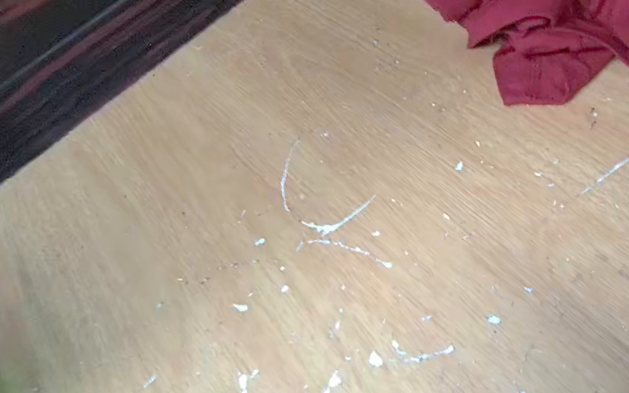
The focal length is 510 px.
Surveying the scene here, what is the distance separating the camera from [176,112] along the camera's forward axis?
508 millimetres

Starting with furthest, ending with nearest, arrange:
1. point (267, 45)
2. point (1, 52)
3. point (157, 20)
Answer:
point (157, 20), point (1, 52), point (267, 45)

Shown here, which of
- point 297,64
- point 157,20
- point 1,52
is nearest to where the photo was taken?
point 297,64

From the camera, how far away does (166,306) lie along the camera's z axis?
0.38 meters

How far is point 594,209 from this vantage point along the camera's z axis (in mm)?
268

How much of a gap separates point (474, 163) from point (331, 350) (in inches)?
5.58

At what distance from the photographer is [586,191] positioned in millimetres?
276

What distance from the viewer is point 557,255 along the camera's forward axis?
0.27 m

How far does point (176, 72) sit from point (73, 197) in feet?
0.47

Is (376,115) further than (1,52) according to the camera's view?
No

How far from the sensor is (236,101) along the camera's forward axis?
1.571 ft

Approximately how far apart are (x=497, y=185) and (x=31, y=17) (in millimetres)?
488

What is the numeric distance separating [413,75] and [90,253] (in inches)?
11.00

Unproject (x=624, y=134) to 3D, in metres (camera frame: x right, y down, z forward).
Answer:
(0.193, -0.036, 0.284)

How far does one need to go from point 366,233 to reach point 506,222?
3.58 inches

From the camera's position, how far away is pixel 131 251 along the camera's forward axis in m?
0.42

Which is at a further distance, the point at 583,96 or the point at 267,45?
the point at 267,45

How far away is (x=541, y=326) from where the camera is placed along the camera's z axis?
0.25 metres

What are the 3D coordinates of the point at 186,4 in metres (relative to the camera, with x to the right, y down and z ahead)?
(-0.134, -0.203, 0.623)

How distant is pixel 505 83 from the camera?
13.59 inches

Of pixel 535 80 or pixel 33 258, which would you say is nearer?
pixel 535 80

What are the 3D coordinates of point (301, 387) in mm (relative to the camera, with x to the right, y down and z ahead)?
(-4, 100, 297)

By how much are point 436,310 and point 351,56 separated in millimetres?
241
